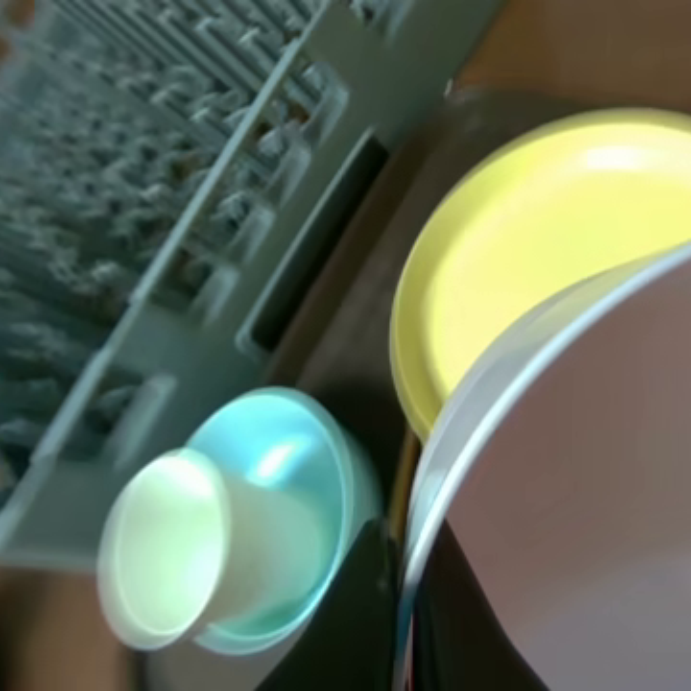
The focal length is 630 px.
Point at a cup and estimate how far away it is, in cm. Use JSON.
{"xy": [214, 549], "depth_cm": 25.1}
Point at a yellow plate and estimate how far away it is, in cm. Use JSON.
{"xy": [622, 181], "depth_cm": 30.1}
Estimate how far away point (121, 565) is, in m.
0.274
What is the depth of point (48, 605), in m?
0.423
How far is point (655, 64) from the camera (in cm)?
32.4
